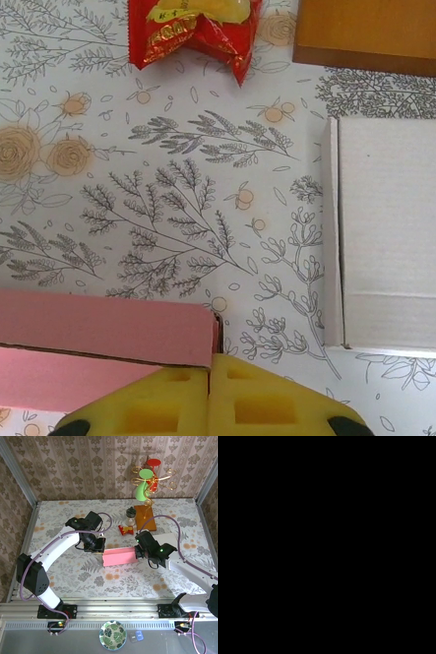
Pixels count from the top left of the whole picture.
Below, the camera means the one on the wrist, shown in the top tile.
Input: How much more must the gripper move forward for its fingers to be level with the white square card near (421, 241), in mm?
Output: Around 111 mm to go.
